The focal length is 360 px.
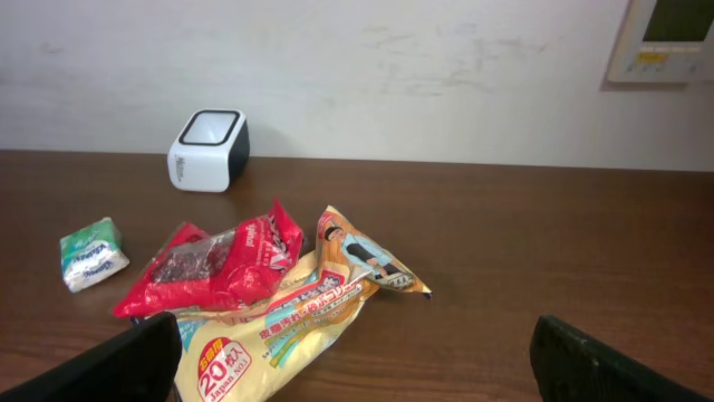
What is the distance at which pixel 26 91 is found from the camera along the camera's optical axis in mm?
617

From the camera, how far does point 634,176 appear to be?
573 millimetres

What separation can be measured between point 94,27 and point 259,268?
1.741 ft

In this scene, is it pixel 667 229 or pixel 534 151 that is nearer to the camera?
pixel 667 229

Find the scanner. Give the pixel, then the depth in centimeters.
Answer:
[209, 147], 50.0 centimeters

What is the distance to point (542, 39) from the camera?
0.513 metres

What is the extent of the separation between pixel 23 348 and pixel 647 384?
401 millimetres

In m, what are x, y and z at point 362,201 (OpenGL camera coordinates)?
(0.011, -0.003, -0.501)

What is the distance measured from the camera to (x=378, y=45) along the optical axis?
1.754 ft

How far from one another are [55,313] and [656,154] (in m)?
0.819

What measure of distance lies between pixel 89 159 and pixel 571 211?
0.775m

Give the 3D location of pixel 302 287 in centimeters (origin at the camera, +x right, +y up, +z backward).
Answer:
(-3.9, -6.7, -27.8)

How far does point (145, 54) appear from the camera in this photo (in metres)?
0.569

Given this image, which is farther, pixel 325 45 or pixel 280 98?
pixel 280 98

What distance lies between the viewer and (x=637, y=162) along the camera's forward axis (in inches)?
23.15

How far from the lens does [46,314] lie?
0.322 m

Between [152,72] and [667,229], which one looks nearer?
[667,229]

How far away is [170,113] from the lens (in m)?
0.615
